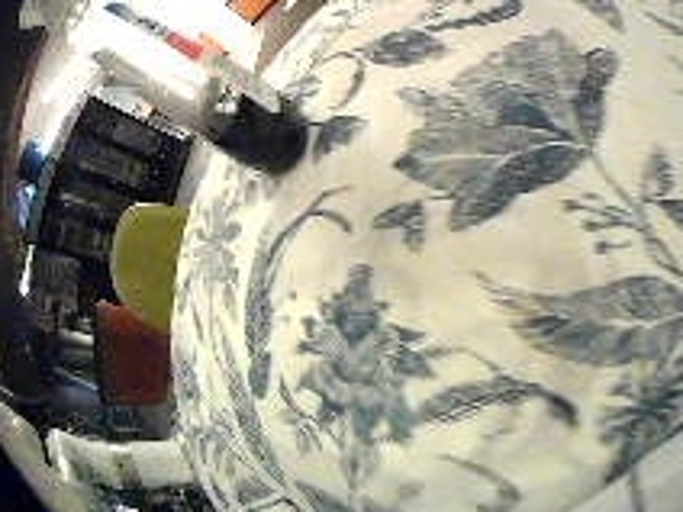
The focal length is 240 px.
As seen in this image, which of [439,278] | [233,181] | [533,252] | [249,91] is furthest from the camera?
[233,181]

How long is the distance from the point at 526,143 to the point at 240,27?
4596 mm

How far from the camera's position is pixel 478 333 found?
0.077 meters

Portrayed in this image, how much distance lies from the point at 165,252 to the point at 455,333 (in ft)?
2.620

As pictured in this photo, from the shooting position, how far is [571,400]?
5.2cm

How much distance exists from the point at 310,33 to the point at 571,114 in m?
0.250

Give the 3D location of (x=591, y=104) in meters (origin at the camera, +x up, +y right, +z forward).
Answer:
(0.060, 0.102, 0.052)

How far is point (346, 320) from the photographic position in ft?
0.371

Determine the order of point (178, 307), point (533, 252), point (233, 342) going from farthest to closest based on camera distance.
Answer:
point (178, 307) → point (233, 342) → point (533, 252)

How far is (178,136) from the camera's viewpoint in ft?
8.534

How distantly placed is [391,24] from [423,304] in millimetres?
191

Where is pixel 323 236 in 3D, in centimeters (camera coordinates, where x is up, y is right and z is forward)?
(1.0, -1.0, 13.0)

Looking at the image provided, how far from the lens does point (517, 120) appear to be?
0.074m

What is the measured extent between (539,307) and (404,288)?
5.2cm

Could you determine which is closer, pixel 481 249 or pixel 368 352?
pixel 481 249

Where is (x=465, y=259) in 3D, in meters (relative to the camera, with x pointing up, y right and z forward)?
(-0.002, 0.046, 0.084)

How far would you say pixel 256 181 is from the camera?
0.603 feet

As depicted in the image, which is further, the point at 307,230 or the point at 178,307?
the point at 178,307

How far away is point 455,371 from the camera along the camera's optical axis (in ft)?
0.262

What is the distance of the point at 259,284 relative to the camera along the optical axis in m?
0.158

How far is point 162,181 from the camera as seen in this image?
8.718 ft

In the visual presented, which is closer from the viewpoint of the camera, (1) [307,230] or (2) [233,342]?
(1) [307,230]
